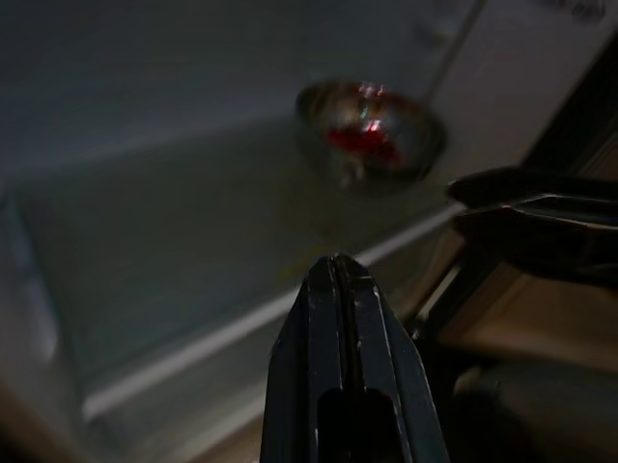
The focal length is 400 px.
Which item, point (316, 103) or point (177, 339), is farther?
point (316, 103)

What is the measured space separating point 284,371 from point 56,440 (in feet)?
0.84

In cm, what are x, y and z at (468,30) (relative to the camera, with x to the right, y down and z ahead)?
(17.4, -22.3, 43.4)

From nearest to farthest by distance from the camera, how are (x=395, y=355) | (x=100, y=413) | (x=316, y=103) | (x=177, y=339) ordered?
(x=395, y=355), (x=100, y=413), (x=177, y=339), (x=316, y=103)

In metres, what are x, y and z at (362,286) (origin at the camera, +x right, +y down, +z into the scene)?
(0.011, 0.012, 0.086)

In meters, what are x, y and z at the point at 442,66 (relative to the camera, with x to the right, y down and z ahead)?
(0.155, -0.196, 0.466)

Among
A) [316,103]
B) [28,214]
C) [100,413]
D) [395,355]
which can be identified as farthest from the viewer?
[316,103]

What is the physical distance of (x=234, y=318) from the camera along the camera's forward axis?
320 mm

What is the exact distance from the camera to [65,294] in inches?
12.72

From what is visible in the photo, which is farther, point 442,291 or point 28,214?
point 442,291

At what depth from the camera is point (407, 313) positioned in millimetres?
652

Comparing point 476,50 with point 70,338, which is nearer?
point 70,338

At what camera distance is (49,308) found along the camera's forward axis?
31.1 centimetres

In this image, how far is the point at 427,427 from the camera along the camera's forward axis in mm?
63

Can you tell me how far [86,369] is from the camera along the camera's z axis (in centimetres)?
27.9

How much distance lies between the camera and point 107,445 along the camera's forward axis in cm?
31.5

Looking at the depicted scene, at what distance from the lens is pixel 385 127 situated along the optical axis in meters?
0.49

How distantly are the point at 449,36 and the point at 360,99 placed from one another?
0.12 metres

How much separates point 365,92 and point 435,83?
0.279ft

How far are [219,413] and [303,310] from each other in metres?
0.45

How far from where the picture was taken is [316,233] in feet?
1.38

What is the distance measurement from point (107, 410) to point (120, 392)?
0.01m
